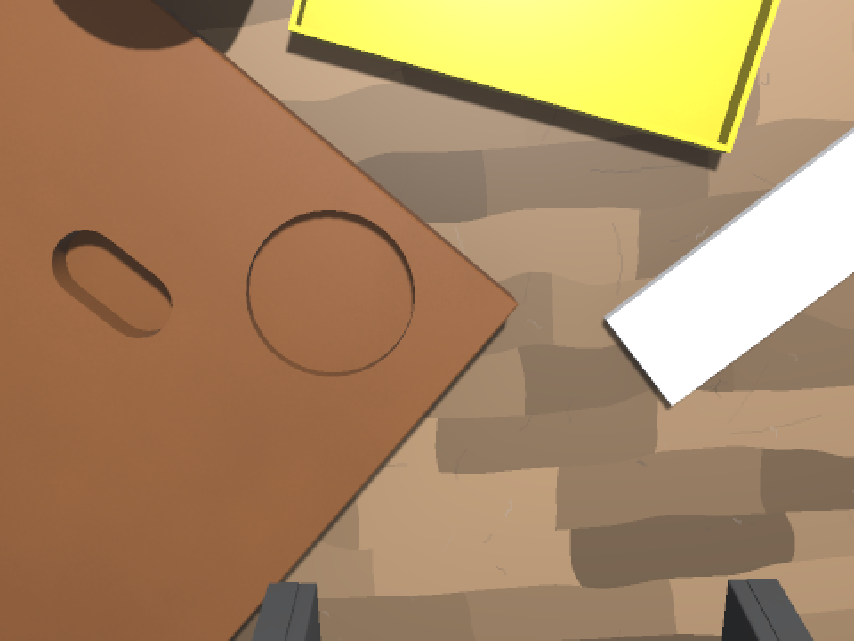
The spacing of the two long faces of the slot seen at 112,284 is 17 millimetres.
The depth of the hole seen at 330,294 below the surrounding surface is 4 millimetres.
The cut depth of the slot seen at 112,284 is 9 millimetres.
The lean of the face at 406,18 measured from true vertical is 90°.
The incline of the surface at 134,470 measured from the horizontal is 0°.
